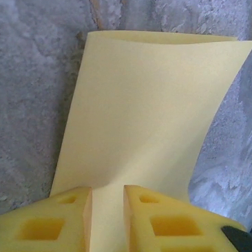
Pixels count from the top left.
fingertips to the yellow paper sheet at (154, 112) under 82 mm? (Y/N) Y
